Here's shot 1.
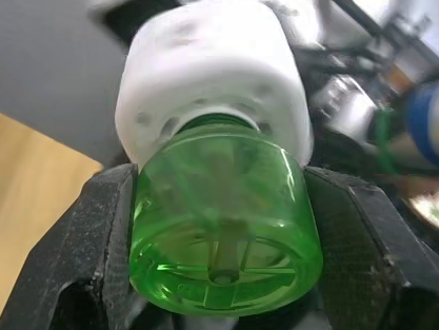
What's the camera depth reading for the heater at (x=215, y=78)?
Somewhere near 10.9 centimeters.

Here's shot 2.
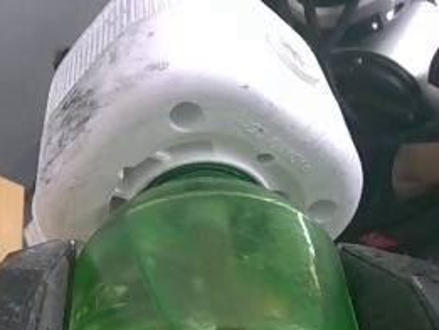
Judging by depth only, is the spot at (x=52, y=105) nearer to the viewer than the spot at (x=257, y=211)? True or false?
False

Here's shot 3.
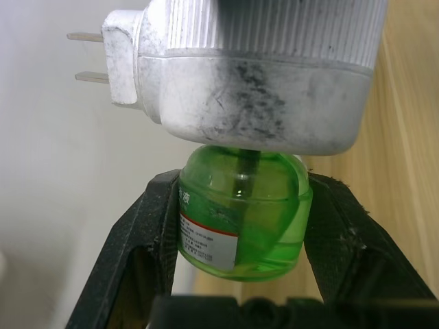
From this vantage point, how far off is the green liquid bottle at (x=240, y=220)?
Depth: 7.0 centimeters.

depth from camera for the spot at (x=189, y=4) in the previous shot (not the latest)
Around 11.5 centimeters.

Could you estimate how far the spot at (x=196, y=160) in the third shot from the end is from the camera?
Around 9.2 centimeters.

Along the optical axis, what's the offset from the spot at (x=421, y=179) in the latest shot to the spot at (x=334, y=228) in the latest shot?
I'd say -11.2 centimeters.

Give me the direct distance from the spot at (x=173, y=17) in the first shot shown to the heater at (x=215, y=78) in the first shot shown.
About 3.1 centimeters apart.

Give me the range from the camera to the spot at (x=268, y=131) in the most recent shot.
The spot at (x=268, y=131) in the most recent shot sits about 5.4 centimeters away.

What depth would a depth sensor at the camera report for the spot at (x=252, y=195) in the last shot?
Around 6.8 centimeters.

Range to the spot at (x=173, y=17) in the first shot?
I'd say 12.5 centimeters.

